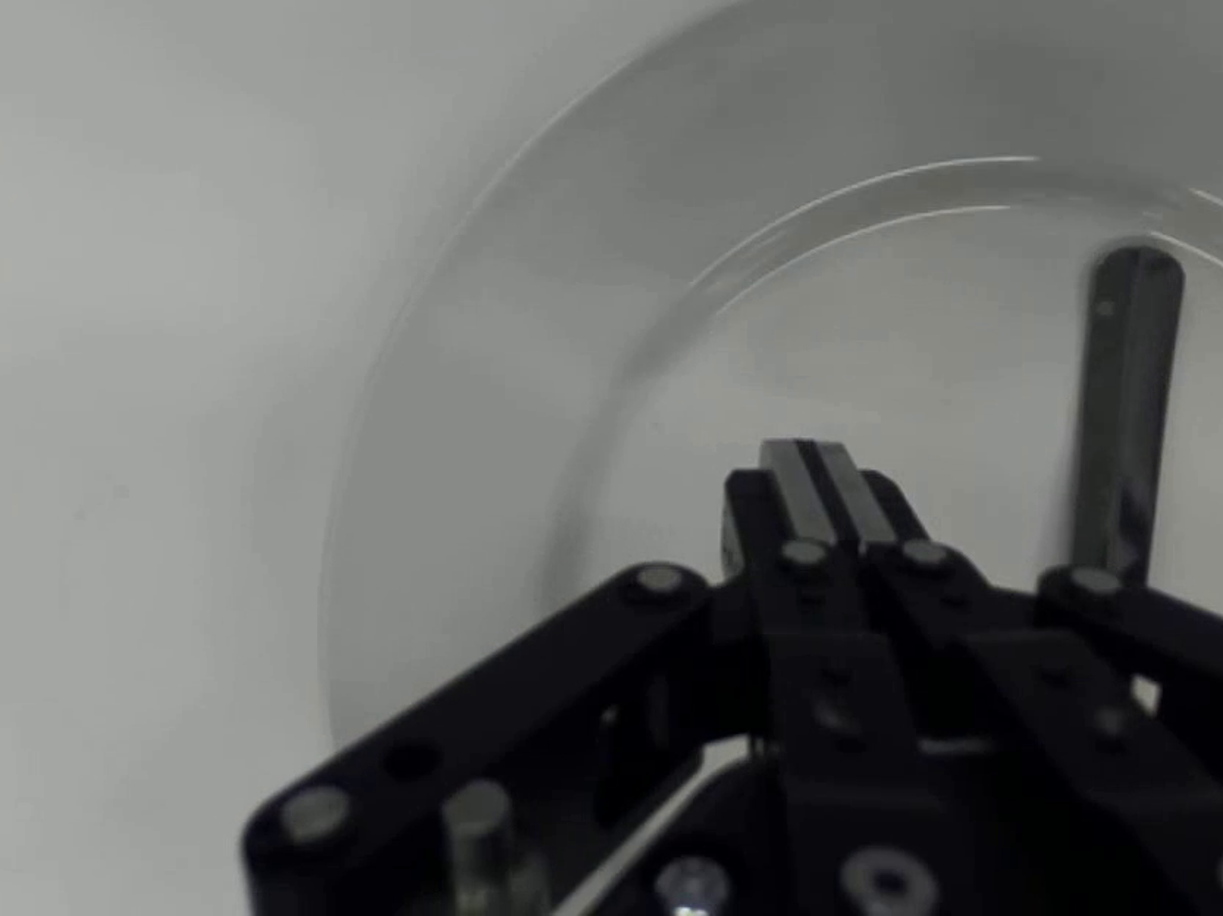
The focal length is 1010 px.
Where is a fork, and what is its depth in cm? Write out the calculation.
Pixel: (1126, 408)
Endpoints: (1077, 407), (1166, 419)
Apparent size = sqrt((1166 - 1077)**2 + (419 - 407)**2) = 90 px
True size ~ 1.7 cm
Depth = focal length * true size / apparent size = 1010 * 1.7 / 90 = 19.1 cm
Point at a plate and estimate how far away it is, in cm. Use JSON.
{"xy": [463, 448], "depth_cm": 18.9}
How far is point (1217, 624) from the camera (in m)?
0.11
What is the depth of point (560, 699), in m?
0.10
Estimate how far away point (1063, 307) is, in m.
0.20
